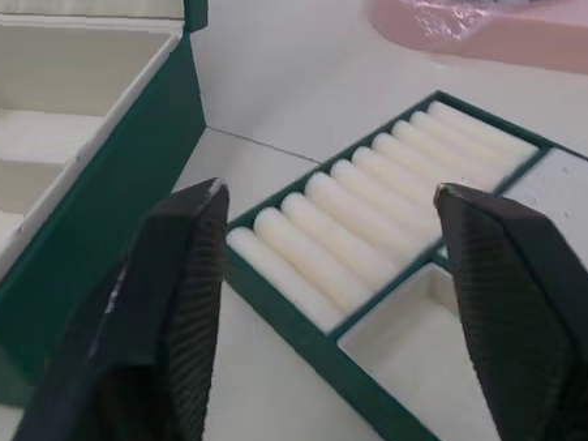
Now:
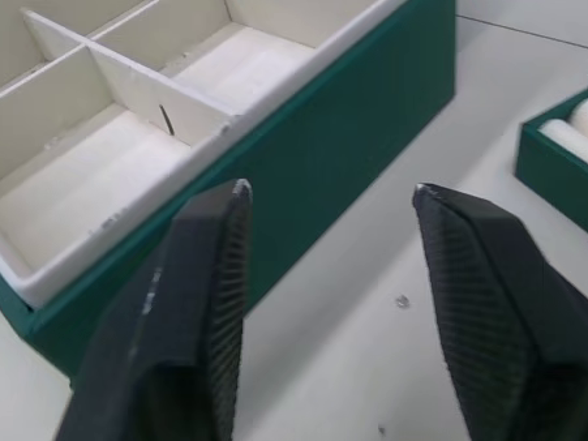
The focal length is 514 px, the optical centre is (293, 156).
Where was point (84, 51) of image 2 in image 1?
out of view
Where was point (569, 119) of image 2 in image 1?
[254, 223]
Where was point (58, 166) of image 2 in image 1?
out of view
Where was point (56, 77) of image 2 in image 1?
out of view
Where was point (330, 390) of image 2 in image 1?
out of view
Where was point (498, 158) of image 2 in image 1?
hidden
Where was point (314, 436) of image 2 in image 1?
out of view
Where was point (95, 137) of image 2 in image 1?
out of view
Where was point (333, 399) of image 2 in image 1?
out of view
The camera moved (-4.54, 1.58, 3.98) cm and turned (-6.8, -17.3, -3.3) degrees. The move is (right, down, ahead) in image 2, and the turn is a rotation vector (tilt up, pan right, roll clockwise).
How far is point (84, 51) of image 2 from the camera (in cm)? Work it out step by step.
Same point in image 1: out of view, so can't triangulate
Estimated depth: about 23.6 cm
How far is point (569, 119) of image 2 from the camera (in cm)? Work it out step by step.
Same point in image 1: (254, 223)
Lens distortion: small
Without the rotation = (254, 223) rotated by (6.8, 17.3, 3.3) degrees = (409, 164)
Shift in x = 409 - 569 = -160 px
Pixels from centre = 409 - 293 = 116 px
Depth = (focal length * move right - pixels from centre * move ahead) / shift = (514 * (-4.54) - 116 * 3.98) / (-160) = (-2333.56 - 461.68) / (-160) = -2795.24 / (-160) = 17.5 cm
